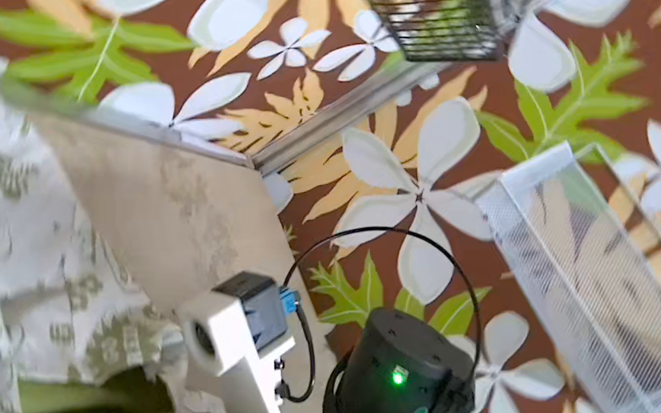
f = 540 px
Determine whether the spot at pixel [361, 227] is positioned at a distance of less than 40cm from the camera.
no
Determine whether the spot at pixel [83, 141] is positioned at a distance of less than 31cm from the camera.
no
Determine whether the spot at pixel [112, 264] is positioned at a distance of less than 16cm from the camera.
no
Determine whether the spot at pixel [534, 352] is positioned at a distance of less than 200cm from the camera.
yes
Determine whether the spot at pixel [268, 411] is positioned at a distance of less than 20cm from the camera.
no
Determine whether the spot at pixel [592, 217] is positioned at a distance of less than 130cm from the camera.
yes
